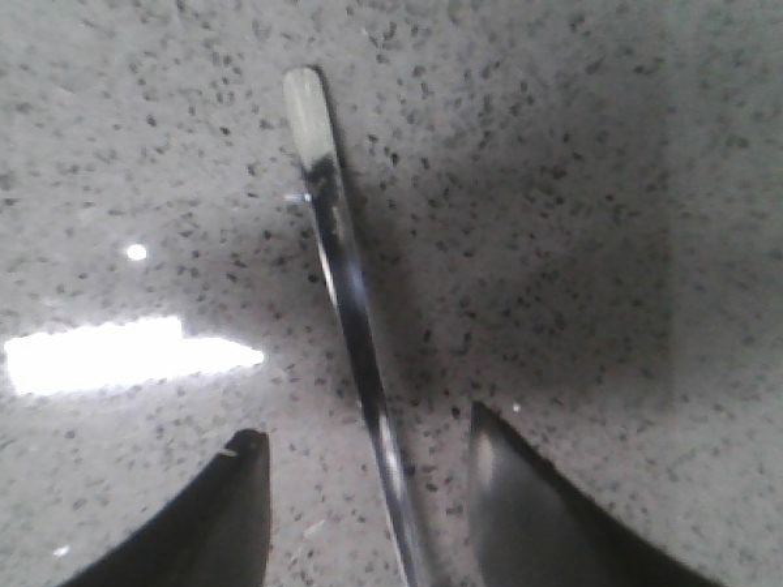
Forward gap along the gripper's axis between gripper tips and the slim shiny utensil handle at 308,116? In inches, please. 1.9 inches in the pointing direction.
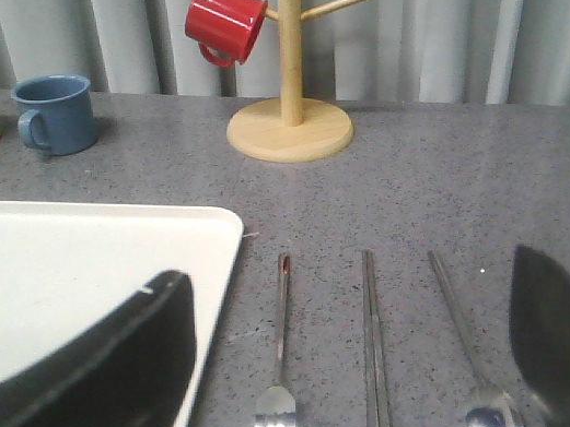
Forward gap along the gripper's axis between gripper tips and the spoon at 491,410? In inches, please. 6.3 inches in the pointing direction.
